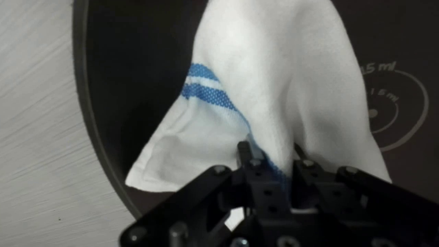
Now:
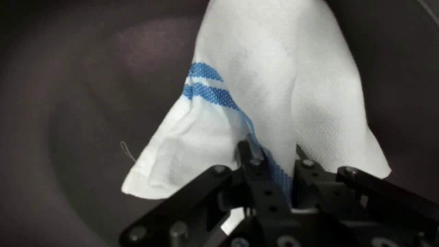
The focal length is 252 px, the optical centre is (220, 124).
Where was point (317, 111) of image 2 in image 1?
moved
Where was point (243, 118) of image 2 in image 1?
moved
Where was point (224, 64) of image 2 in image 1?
moved
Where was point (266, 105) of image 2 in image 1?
moved
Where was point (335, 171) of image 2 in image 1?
moved
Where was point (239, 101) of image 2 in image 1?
moved
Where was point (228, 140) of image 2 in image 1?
moved
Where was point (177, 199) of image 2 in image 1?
on the gripper
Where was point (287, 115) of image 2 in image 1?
moved
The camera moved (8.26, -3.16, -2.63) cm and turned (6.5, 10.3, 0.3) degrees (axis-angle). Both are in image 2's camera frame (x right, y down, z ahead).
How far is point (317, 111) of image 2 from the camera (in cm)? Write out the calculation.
Same point in image 1: it moved, so can't triangulate
Depth ≈ 13.1 cm
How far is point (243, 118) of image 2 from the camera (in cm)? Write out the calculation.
Same point in image 1: it moved, so can't triangulate
Depth ≈ 14.2 cm
